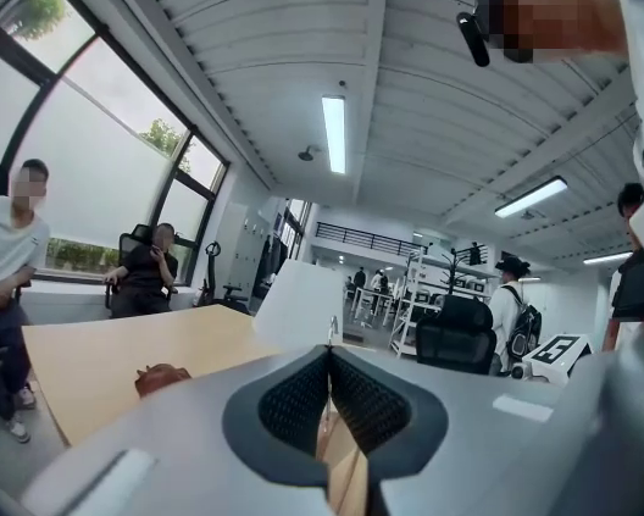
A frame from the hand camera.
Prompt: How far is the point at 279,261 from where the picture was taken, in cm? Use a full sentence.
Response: The camera is separated from the point at 279,261 by 428.0 cm.

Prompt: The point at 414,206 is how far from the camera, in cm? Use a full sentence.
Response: Looking through the camera, the point at 414,206 is about 342.9 cm away.

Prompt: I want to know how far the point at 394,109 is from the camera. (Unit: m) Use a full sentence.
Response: Along the camera's viewing axis, the point at 394,109 is 1.486 m out.

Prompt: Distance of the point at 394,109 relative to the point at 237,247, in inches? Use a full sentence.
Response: The point at 237,247 and the point at 394,109 are 103.5 in apart.

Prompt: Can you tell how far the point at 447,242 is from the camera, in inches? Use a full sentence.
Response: Measured from the camera, the point at 447,242 is 177.7 in away.

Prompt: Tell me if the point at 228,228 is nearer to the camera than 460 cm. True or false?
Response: True.

